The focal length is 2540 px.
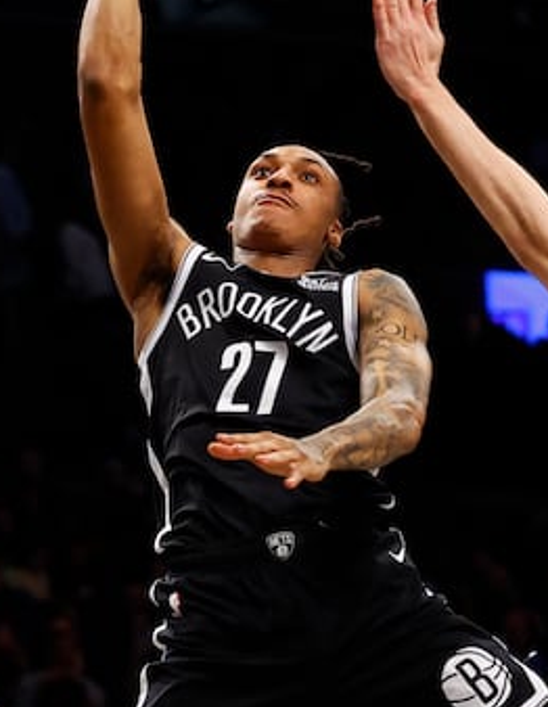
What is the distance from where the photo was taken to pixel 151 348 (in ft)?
18.9

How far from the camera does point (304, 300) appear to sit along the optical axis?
5.79 metres

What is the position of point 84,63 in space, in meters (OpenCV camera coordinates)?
(-0.42, -0.64, 5.65)

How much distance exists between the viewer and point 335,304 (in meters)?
5.78

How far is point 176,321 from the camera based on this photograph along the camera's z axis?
5771mm

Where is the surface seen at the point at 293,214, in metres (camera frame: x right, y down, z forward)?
(0.05, -0.32, 5.88)

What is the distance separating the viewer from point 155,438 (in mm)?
5768

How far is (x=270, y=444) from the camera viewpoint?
482 centimetres

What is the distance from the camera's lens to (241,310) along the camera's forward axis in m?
5.74

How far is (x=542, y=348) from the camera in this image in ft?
67.7

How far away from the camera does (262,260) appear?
590cm

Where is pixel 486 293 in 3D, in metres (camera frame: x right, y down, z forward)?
(1.96, -0.55, 23.48)
